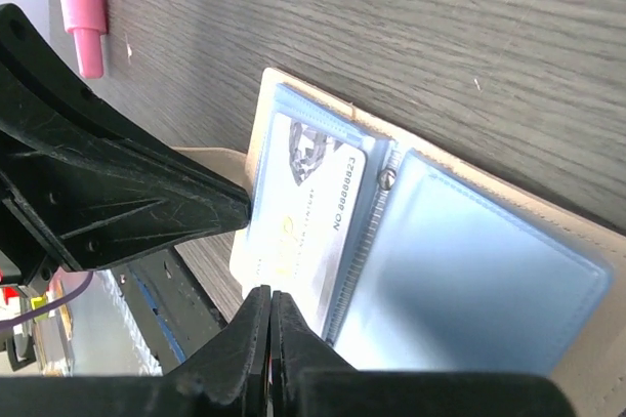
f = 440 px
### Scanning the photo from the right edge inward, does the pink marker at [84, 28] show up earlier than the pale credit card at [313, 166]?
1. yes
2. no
2. no

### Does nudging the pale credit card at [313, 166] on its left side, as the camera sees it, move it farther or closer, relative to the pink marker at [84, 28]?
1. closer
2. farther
2. farther

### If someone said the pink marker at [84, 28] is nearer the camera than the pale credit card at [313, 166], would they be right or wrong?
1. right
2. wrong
2. wrong

